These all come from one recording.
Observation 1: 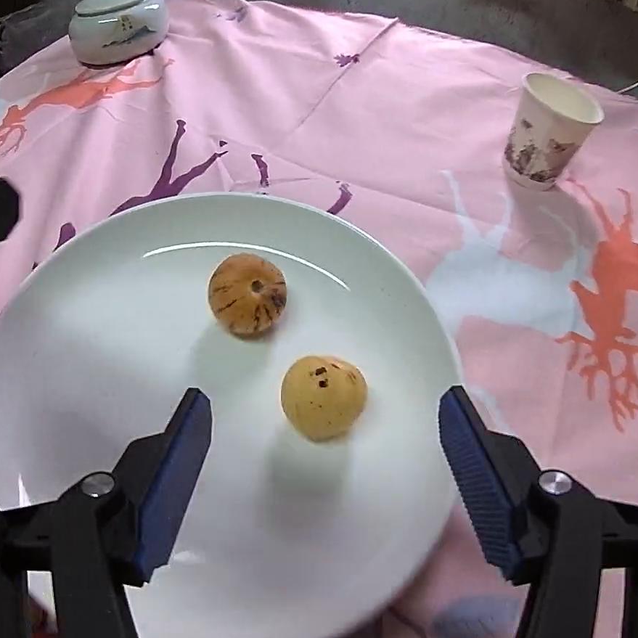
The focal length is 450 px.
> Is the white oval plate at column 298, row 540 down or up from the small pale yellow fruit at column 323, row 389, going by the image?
Down.
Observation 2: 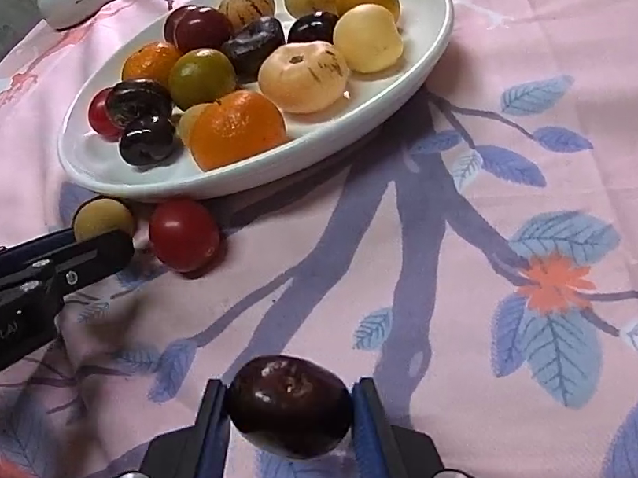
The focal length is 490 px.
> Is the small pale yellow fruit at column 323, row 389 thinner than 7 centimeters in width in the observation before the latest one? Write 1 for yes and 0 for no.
1
